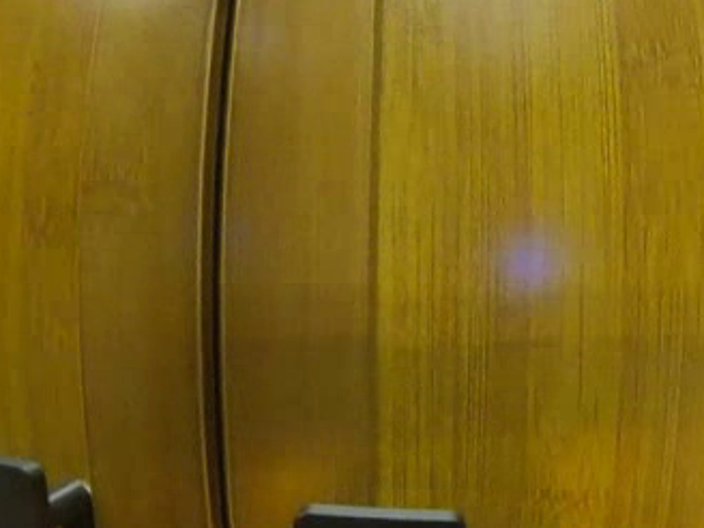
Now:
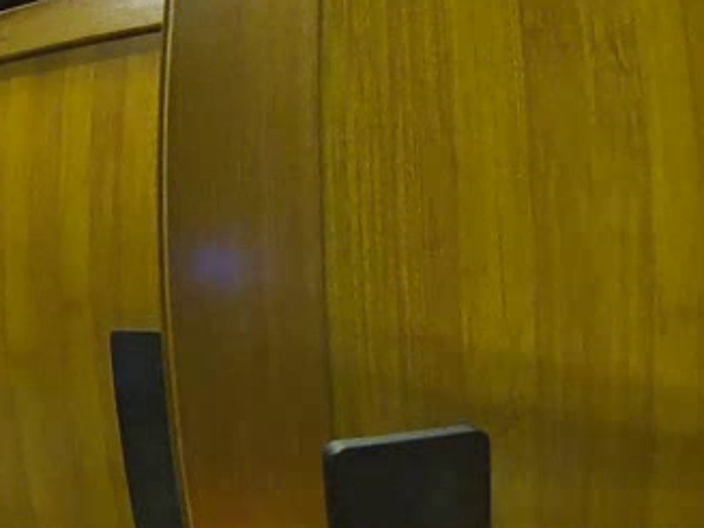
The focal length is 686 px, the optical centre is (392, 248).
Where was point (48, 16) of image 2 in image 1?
out of view
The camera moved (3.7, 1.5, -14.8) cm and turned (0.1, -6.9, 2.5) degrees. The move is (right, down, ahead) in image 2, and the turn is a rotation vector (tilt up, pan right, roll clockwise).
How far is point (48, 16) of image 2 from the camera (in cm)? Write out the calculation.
In image 1: out of view, so can't triangulate
Depth ~ 33.1 cm
